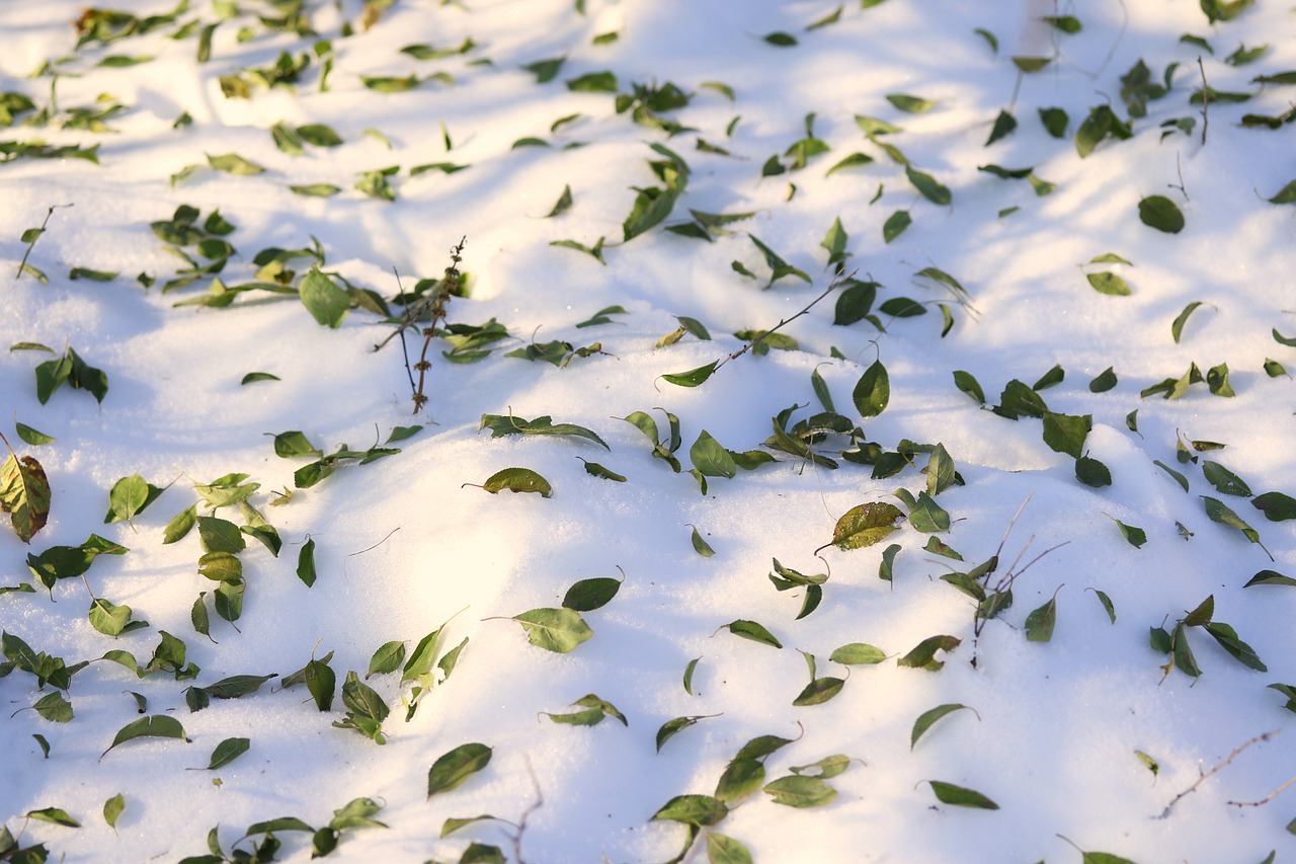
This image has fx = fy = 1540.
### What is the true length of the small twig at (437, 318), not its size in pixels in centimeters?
~18 cm

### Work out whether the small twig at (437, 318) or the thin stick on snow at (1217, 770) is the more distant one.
the small twig

